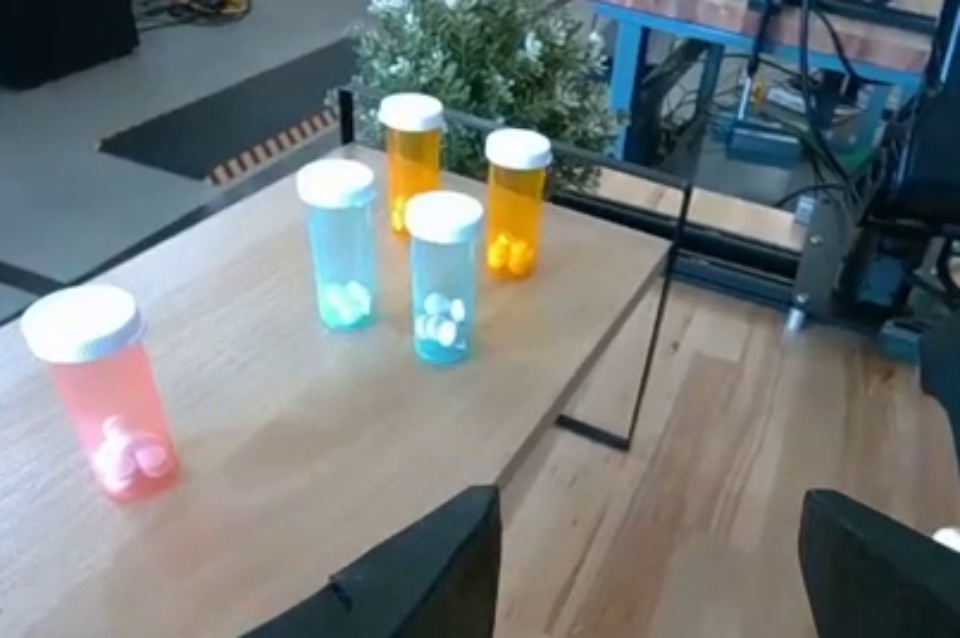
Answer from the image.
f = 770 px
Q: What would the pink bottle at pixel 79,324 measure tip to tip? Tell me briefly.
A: About 6.6 centimeters, I think.
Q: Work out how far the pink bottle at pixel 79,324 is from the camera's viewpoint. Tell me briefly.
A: Around 19.9 centimeters.
